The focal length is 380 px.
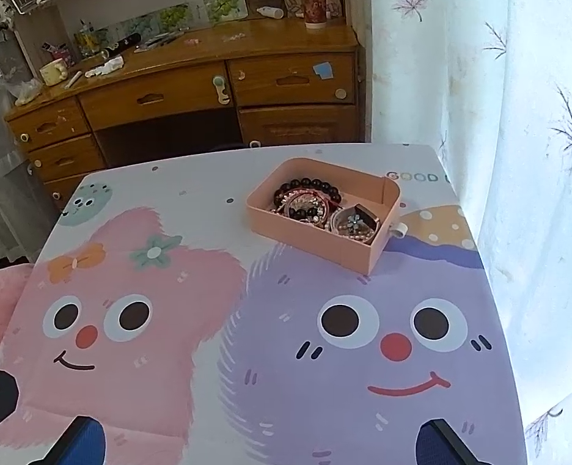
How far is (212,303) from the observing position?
0.438 meters

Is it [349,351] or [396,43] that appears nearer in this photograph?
[349,351]

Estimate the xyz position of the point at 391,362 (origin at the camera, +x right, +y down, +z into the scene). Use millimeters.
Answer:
(111, 129, 361)

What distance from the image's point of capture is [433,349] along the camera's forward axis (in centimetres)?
36.6

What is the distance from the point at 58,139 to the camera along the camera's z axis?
3.789ft

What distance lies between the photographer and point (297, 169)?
565mm

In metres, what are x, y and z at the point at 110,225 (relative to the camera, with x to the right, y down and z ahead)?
(-0.286, -0.021, 0.574)

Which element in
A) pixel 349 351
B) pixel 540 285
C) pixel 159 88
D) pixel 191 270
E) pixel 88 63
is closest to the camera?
pixel 540 285

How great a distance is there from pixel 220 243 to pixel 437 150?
42.1 centimetres

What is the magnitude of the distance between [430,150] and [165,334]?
1.745ft

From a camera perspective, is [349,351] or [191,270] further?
[191,270]

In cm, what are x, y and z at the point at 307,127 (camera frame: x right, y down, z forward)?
(6.8, -32.1, 111.4)

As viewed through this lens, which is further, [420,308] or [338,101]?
[338,101]

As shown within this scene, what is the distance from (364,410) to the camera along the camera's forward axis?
327 mm

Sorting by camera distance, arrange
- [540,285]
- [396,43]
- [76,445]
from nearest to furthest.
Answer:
[76,445] → [540,285] → [396,43]

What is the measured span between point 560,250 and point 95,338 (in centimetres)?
51.4

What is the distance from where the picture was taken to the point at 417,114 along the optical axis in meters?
0.666

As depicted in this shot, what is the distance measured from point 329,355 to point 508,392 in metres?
0.202

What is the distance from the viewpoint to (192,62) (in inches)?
38.54

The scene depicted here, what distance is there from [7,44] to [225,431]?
5.415 ft

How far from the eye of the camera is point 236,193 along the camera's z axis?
1.916 ft

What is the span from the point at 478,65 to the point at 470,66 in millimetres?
11

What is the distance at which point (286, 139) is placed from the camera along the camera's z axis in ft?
3.778
